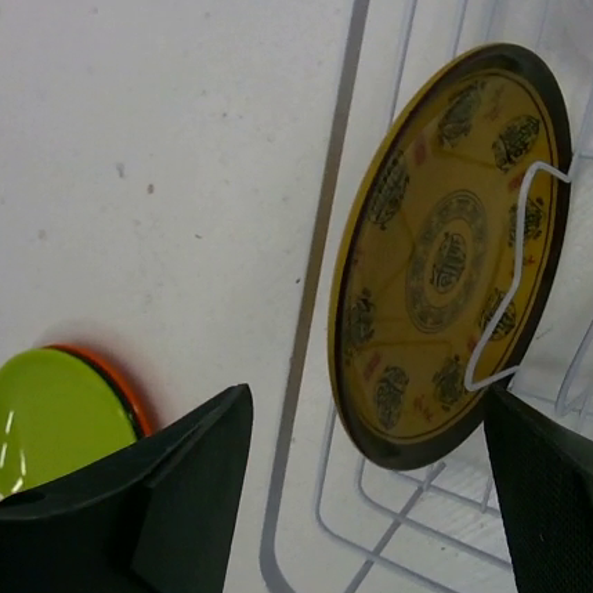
> Can you tell me whether moving the gripper 1 in forward would leave its fingertips short of the brown-yellow patterned plate at (425, 259)? Yes or no?
yes
> which way from the lime green plate at (53, 419) are the jaws in the image, right or left?
right
> What's the sideways direction that gets the gripper clear of the brown-yellow patterned plate at (425, 259)?
left
> With the lime green plate at (53, 419) as the reference, is the brown-yellow patterned plate at (425, 259) down or up on screen?
up
